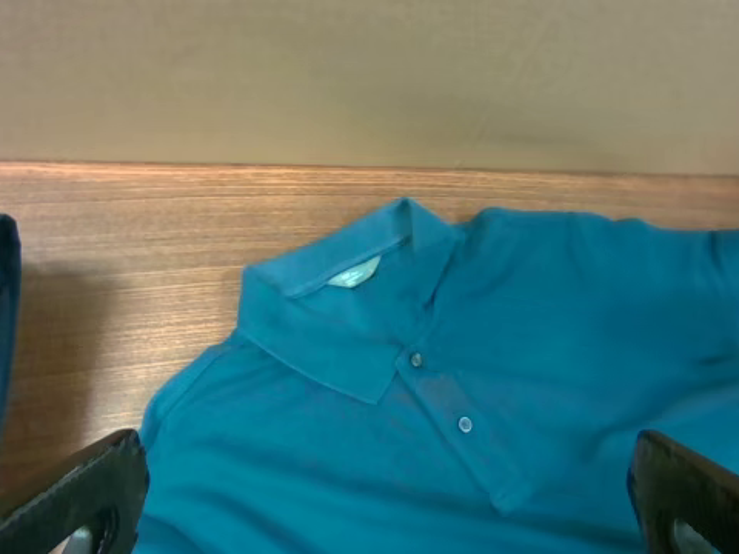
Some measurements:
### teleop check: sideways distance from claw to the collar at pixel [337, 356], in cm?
left: 4.0 centimeters

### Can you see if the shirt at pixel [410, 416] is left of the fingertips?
no

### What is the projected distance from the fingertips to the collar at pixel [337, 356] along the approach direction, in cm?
about 24.5 centimeters

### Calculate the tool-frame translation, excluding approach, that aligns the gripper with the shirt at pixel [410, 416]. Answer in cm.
right: 1.4 centimeters, then down: 18.5 centimeters

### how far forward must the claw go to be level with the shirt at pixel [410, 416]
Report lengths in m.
about 0.219 meters

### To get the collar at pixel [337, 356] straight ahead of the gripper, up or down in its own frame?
down

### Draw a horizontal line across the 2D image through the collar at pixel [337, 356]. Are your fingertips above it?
no

